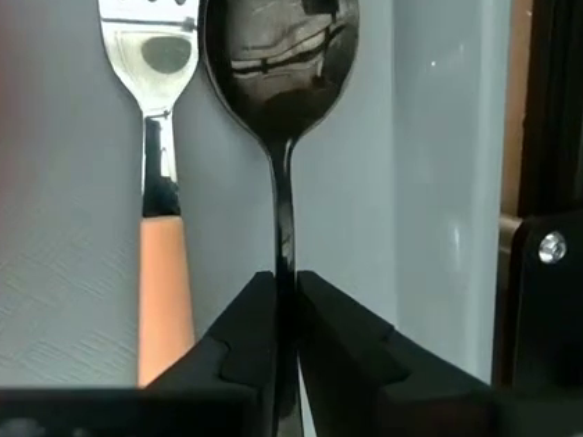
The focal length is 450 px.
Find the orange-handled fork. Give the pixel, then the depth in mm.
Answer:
(163, 251), 107 mm

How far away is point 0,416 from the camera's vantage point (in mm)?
32

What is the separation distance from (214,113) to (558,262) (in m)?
0.112

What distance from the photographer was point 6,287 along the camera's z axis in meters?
0.100

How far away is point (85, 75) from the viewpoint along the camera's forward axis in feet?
0.314

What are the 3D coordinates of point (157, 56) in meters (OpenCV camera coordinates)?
(-0.030, -0.037, 0.098)

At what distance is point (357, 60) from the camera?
0.392 ft

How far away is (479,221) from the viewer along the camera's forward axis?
0.128m

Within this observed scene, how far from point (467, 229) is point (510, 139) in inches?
1.72

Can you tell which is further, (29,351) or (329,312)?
(29,351)

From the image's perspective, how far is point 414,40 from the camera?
117 mm

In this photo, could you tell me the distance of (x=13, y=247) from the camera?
98mm

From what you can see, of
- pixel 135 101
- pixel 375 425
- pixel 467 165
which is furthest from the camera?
pixel 467 165

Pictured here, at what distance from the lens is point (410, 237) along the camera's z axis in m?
0.138

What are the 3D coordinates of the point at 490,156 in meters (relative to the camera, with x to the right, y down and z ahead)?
(0.051, -0.016, 0.122)

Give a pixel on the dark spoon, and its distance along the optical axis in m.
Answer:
(278, 31), 0.096 m

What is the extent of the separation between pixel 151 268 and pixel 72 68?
49mm

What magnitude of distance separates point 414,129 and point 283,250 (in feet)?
0.172

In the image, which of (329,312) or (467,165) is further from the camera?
(467,165)
